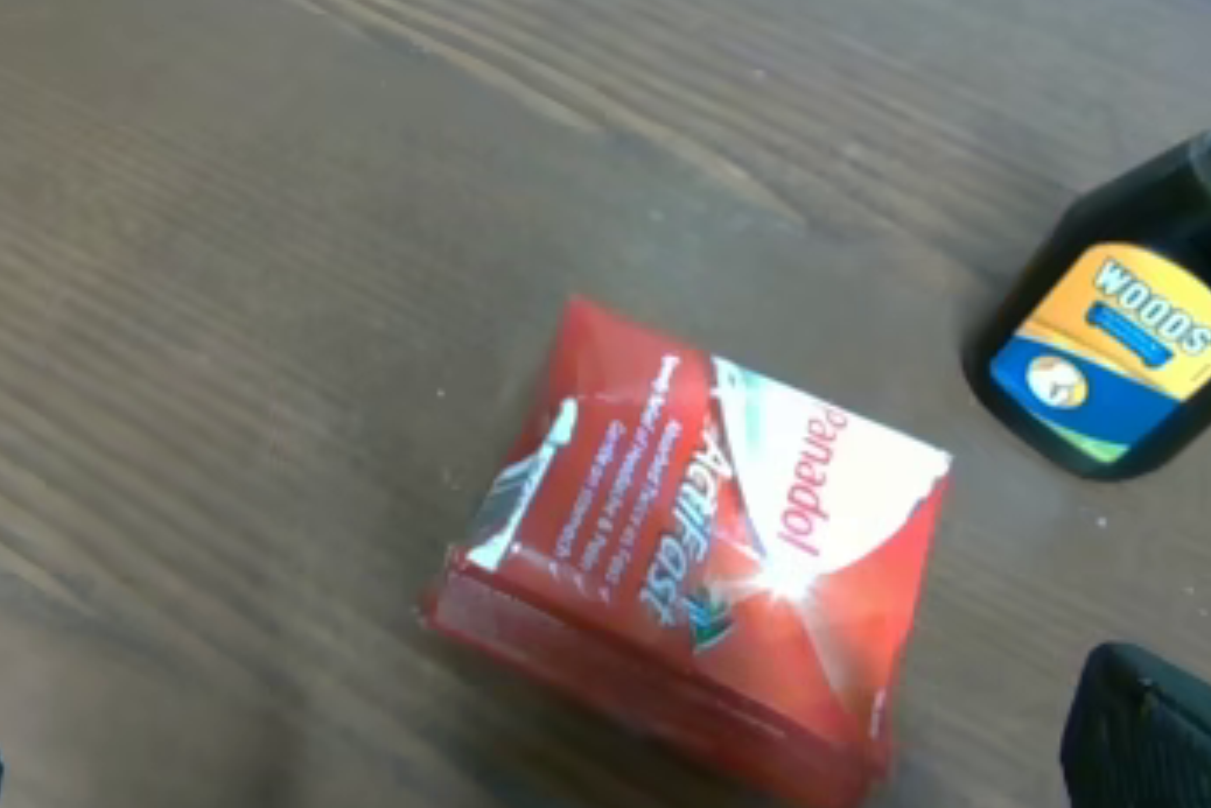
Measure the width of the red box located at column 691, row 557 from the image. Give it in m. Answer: Around 0.077 m across.
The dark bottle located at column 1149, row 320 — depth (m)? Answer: Looks like 0.235 m.
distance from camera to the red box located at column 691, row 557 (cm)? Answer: Around 20.4 cm.
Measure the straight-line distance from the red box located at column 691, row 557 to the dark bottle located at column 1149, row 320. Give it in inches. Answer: I'd say 4.5 in.
